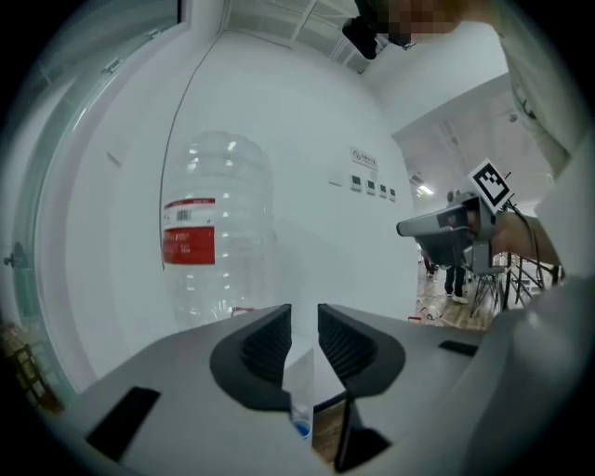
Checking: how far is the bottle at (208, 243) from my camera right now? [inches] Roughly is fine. 7 inches from the camera.
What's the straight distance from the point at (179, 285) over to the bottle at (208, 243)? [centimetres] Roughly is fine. It's about 9 centimetres.
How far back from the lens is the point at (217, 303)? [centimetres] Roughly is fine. About 19 centimetres from the camera.
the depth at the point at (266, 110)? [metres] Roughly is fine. The point at (266, 110) sits about 0.57 metres away.
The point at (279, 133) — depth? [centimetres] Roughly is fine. Approximately 59 centimetres.
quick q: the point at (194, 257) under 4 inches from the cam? no
